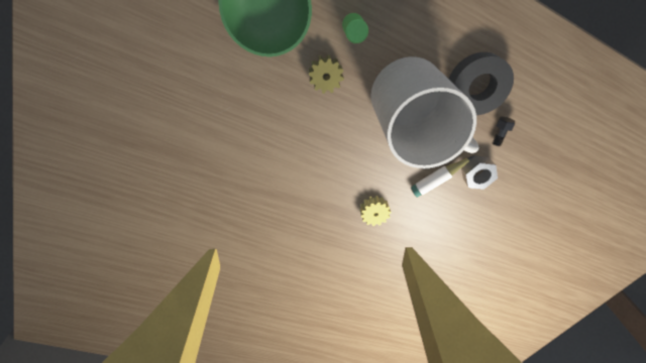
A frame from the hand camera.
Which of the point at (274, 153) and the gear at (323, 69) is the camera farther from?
the point at (274, 153)

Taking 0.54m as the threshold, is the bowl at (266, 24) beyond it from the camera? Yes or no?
no

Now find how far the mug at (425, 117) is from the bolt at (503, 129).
roughly 0.096m

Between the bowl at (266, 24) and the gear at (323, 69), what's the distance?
roughly 0.073m

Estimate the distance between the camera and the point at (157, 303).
roughly 0.615m

